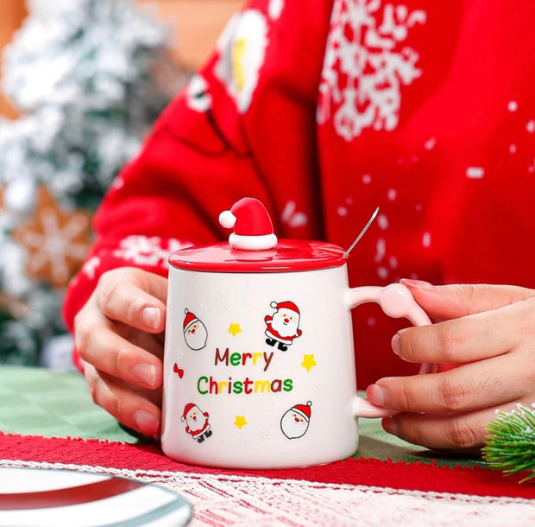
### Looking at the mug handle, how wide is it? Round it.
0.04 m

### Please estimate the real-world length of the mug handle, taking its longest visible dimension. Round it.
0.07 m

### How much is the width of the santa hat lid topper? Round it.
0.03 m

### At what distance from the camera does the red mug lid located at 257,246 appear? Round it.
0.63 m

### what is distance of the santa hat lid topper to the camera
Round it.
0.63 m

